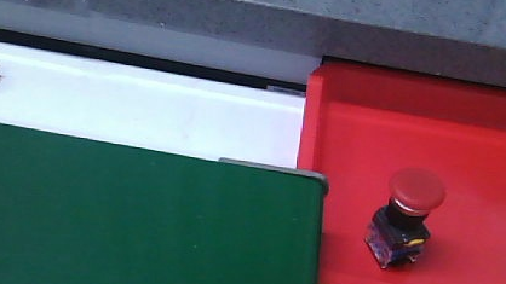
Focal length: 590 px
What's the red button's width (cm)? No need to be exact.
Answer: 4 cm.
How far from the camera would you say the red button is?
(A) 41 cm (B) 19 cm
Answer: (A) 41 cm
